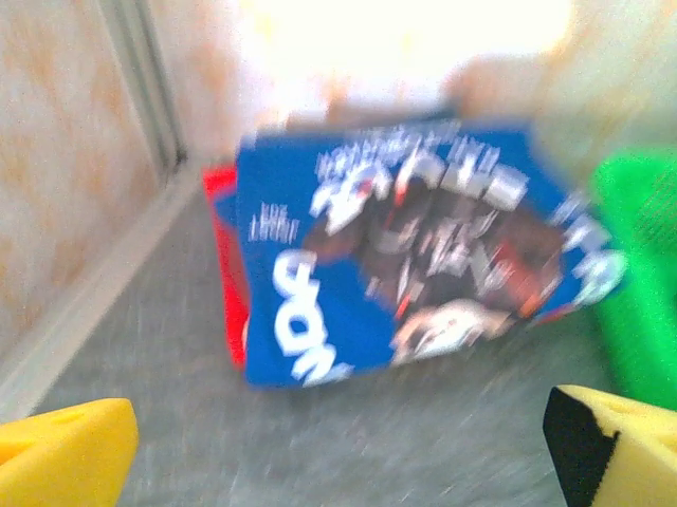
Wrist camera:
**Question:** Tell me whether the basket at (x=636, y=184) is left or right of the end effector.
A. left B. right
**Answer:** B

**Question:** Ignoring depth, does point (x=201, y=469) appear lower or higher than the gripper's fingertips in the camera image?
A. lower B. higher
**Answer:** A

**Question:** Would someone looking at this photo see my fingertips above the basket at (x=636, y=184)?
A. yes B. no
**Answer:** B

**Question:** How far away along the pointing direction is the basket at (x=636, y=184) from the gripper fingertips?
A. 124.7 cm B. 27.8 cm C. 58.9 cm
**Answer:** B

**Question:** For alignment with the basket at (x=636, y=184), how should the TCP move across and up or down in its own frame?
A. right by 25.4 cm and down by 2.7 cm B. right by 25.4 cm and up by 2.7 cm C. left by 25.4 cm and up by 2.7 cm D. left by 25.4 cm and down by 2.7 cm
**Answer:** A

